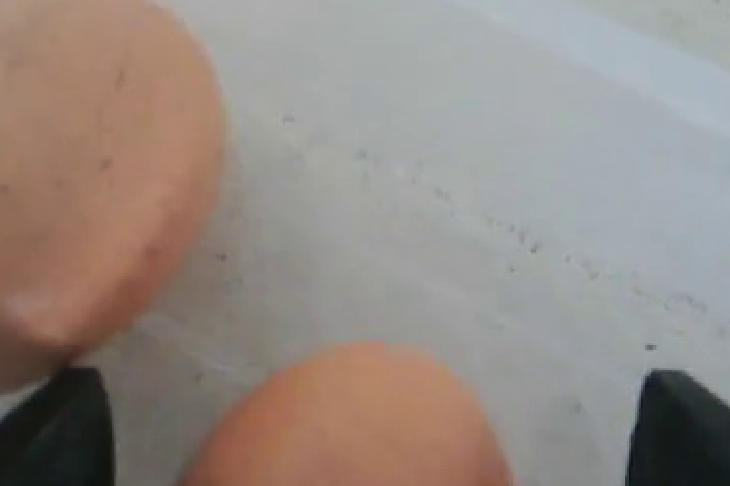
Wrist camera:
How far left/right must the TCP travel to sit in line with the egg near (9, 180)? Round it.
left: 4 centimetres
